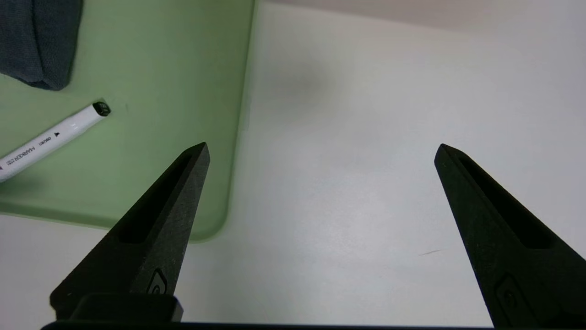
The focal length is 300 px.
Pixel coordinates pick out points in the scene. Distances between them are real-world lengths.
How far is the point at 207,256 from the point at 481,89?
1.002 feet

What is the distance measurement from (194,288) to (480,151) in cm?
30.8

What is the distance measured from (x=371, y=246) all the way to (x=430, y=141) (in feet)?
0.38

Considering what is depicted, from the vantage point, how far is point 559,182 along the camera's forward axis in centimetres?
28.4

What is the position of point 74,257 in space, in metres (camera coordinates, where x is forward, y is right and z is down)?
(0.290, -0.218, 0.089)

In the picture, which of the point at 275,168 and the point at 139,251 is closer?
the point at 139,251

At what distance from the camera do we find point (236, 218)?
0.29 m

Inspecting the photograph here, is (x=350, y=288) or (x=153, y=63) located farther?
(x=350, y=288)

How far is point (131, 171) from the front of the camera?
0.28 m

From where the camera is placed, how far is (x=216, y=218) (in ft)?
0.94

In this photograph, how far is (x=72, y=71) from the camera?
0.27m

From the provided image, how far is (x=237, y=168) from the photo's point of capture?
0.28 metres

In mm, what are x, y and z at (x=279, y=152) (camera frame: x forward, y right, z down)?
(280, -15, -13)

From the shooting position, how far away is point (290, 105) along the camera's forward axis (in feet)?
0.90

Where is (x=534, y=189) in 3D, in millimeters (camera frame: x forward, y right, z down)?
(285, 231, 22)

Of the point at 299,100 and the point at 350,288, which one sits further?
the point at 350,288

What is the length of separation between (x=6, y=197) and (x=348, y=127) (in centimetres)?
33.2

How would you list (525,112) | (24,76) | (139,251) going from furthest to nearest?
1. (525,112)
2. (24,76)
3. (139,251)

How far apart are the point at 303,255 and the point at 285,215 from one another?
45 mm

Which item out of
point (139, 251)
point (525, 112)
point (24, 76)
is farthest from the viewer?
point (525, 112)

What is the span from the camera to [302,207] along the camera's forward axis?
0.938 ft

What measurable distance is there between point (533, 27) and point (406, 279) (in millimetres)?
262

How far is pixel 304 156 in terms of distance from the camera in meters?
0.28
